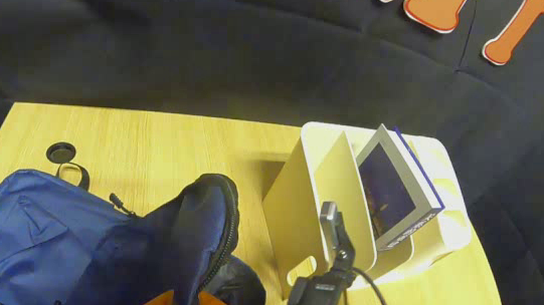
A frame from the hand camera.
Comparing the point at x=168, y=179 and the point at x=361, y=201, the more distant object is the point at x=168, y=179.
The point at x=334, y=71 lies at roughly 61 centimeters from the camera.
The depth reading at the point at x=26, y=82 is 46 centimeters.
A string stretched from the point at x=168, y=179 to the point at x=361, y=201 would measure 33 centimeters.
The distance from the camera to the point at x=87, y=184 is 47 centimeters.
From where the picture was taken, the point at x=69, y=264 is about 28 centimeters away.
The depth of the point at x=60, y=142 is 51 centimeters.
